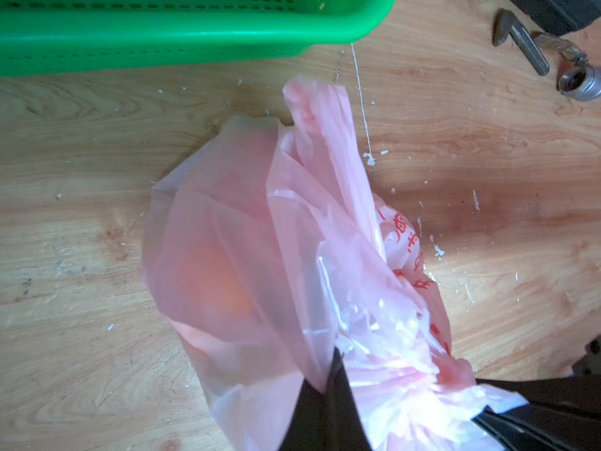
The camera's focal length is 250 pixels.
<question>Can you estimate how far the spot at [66, 31] is from the spot at [585, 198] (cm)? Just the number.</question>
<answer>68.0</answer>
<question>Distance from camera: which is greater, the spot at [41, 139] or the spot at [470, 256]?</question>
<answer>spot at [470, 256]</answer>
<question>Range to the spot at [66, 31] (cm)? Just the number.</question>
<answer>11.8</answer>
